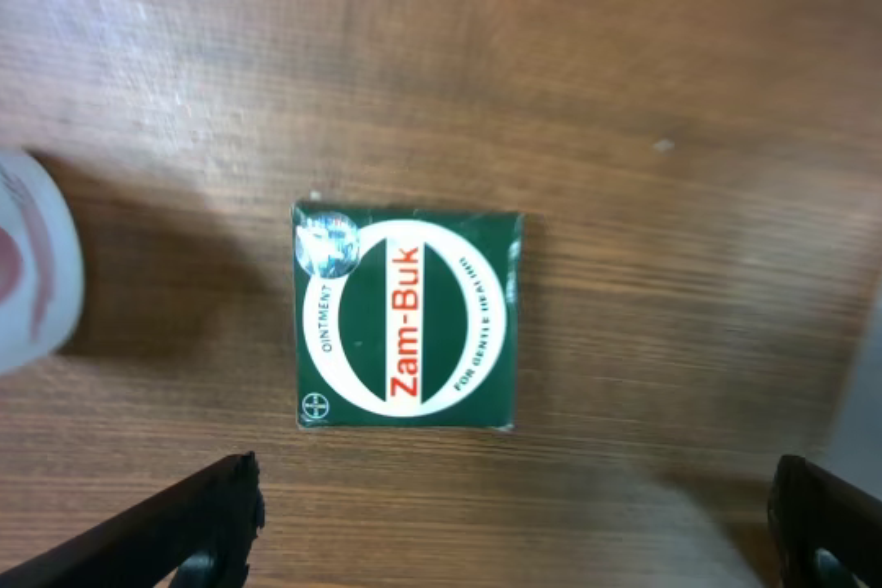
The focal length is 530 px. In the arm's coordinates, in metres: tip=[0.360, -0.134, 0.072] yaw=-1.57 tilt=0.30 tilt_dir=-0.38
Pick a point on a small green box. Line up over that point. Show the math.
Small green box: pixel (407, 320)
Where the gripper would land: (492, 375)
Offset right in the image ~ -0.024 m
Offset up in the image ~ 0.016 m
Image right, in the arm's axes = (cos(yaw), sin(yaw)) = (cos(-1.57), sin(-1.57)) = (0.001, -1.000)
Image up, in the arm's axes = (-sin(yaw), cos(yaw)) = (1.000, 0.001)
Move = offset right * image right + offset up * image up = -0.024 * (0.001, -1.000) + 0.016 * (1.000, 0.001) = (0.016, 0.024) m
Goal = tip + move = (0.360, -0.134) + (0.016, 0.024) = (0.376, -0.110) m
Distance to move = sqrt(0.016**2 + 0.024**2) = 0.029 m
Lined up to begin with (within 0.02 m)? 0.029 >= 0.02, so no
